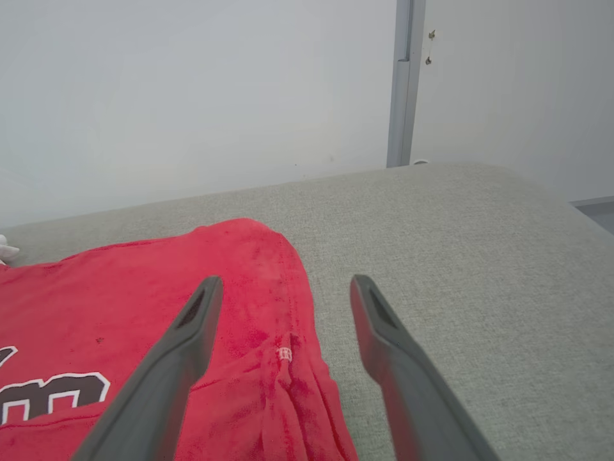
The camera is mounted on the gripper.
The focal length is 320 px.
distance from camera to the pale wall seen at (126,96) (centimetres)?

~45.9 centimetres

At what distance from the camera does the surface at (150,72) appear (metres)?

~0.449 metres

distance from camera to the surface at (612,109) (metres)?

~0.629 metres

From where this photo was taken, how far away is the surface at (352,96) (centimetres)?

~52.6 centimetres

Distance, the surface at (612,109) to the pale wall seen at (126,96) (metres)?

~0.883 metres

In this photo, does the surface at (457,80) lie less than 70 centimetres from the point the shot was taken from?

Yes

